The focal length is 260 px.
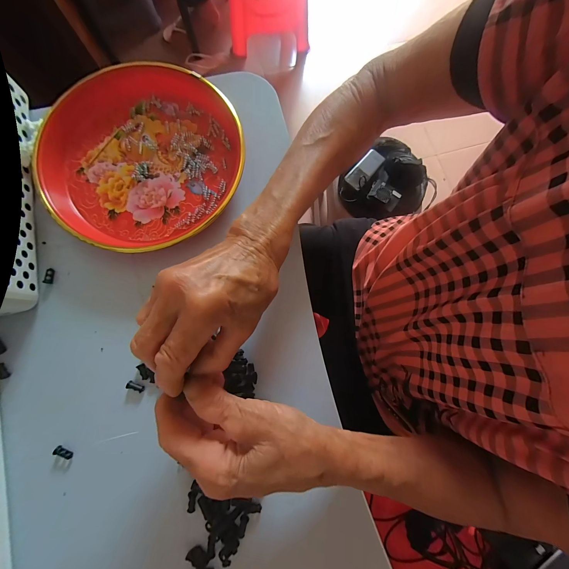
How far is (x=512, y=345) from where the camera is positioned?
17.0 cm

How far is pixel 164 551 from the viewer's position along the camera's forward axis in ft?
1.139

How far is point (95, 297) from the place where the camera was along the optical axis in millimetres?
284

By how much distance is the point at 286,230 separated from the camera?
20.8 cm

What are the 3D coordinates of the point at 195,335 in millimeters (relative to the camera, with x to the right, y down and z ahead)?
(-53, 30, 156)

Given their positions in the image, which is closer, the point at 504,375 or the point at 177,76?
the point at 504,375

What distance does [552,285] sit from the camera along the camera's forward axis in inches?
5.80

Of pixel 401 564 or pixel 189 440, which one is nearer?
pixel 189 440

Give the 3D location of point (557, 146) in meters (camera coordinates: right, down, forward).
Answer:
(0.164, -0.083, 0.157)

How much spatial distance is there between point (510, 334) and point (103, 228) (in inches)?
15.07

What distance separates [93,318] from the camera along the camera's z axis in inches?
11.04

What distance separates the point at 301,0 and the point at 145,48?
715 mm

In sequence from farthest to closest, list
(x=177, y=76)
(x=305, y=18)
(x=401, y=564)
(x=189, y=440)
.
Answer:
(x=305, y=18), (x=401, y=564), (x=177, y=76), (x=189, y=440)

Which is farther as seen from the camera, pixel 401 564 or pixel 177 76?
pixel 401 564

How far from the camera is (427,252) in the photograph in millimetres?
240

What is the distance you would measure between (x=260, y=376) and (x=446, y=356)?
0.176m

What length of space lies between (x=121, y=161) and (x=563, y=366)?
1.401 feet

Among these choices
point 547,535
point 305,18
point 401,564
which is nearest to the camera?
point 547,535

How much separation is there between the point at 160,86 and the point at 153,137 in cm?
6.0

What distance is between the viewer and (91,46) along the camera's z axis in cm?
115.3

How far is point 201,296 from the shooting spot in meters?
0.149

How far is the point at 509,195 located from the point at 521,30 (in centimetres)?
9.8

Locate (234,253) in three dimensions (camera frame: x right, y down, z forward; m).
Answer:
(-0.036, -0.022, 0.188)
